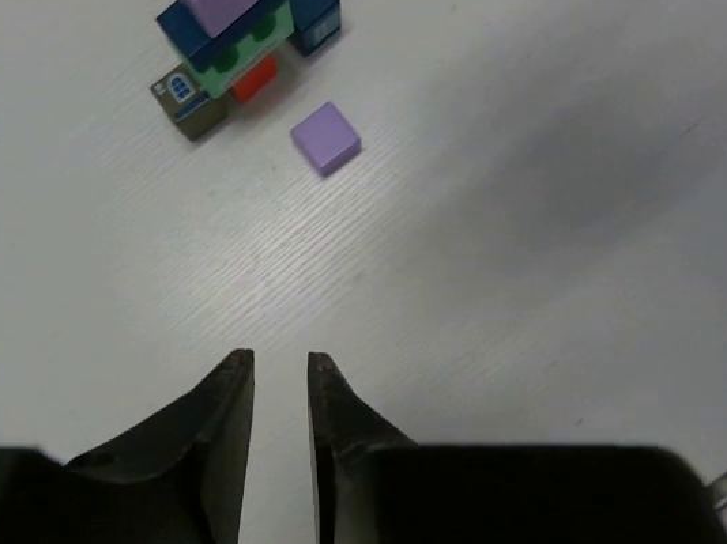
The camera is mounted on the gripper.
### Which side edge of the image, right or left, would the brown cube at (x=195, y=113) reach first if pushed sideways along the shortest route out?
left

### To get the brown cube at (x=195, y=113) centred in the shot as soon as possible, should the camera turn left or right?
left

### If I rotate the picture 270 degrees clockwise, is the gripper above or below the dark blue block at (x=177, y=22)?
above

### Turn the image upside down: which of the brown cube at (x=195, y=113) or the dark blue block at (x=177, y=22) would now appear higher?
the brown cube

